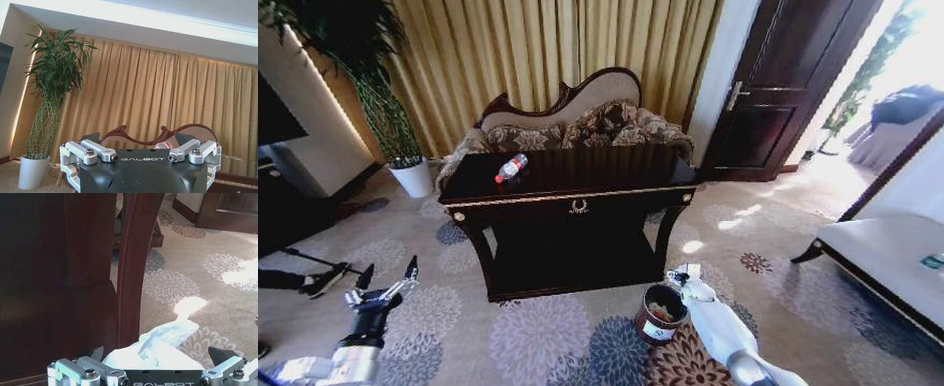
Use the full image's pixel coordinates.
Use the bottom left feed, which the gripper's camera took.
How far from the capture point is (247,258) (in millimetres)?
1573

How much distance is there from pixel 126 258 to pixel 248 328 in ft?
2.48

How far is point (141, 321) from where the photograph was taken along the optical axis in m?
0.95

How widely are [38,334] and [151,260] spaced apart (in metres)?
0.82

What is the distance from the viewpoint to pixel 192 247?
159.2 cm

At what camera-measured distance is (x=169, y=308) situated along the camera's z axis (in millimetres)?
1041

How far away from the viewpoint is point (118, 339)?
0.69 m

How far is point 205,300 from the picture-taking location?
1.12m

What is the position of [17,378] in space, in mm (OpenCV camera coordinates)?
(-314, 254, 637)

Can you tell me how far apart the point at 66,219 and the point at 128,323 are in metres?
0.43

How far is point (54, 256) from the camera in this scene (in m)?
0.86

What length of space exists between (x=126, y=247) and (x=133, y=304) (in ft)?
0.57

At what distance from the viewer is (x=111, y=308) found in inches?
35.05

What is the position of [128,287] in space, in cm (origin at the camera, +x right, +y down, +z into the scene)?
(-0.1, -0.6, 61.2)

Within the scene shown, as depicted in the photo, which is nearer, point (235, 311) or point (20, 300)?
point (20, 300)

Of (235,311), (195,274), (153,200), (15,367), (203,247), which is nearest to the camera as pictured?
(153,200)

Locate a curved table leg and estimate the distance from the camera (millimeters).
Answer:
(136,258), 572 millimeters

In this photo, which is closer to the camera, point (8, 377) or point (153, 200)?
point (153, 200)
